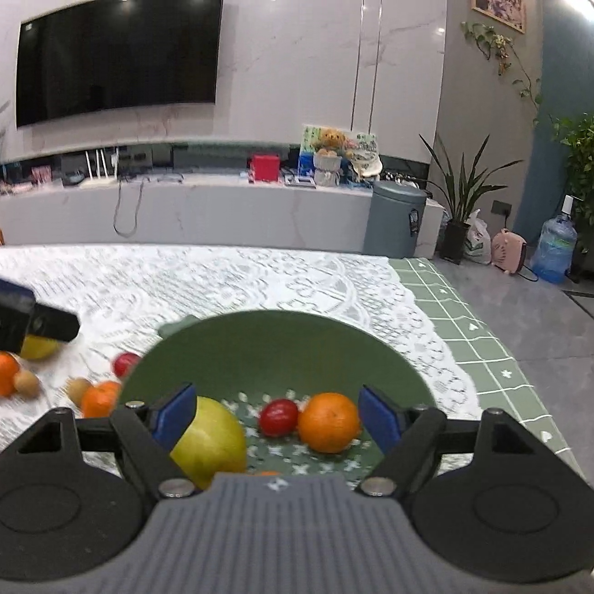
1. If this photo were printed on thin paper and held up to a light, would the small orange fruit seen at column 328, row 426 look to the left or right of the yellow fruit seen at column 211, row 446 when seen from the back? Format: JSON
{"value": "left"}
2. Between the claim that the yellow fruit seen at column 211, row 446 is further left than the small orange fruit seen at column 328, row 426 and the claim that the small orange fruit seen at column 328, row 426 is further left than the yellow fruit seen at column 211, row 446, which is correct, the second claim or the first claim? Format: JSON
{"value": "the first claim"}
